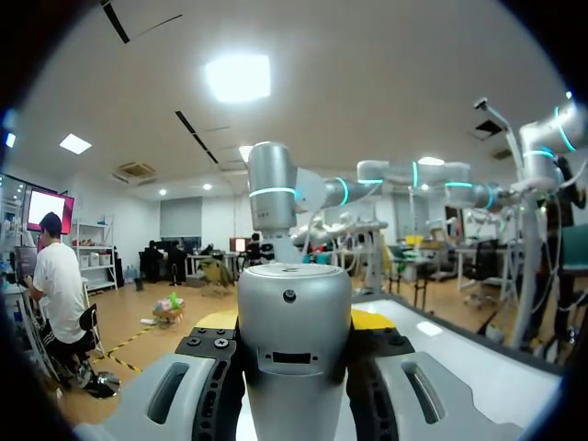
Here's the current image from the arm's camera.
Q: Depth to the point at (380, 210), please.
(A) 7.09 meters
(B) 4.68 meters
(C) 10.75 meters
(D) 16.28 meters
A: (B)
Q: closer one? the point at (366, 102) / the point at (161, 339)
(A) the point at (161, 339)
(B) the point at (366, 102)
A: (A)
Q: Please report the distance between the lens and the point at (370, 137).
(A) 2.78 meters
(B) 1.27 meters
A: (A)
